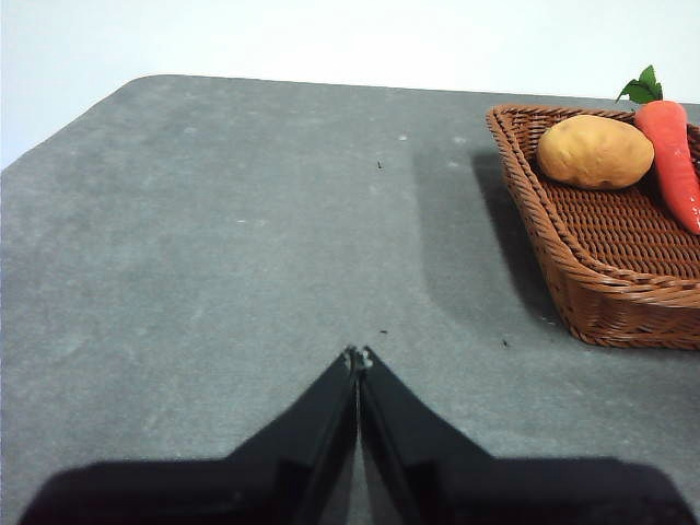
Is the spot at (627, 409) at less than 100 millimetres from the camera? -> no
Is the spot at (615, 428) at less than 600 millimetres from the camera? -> yes
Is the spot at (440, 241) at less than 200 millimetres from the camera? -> no
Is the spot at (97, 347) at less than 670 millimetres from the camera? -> yes
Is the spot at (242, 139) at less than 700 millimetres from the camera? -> yes
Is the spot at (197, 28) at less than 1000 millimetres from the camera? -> yes
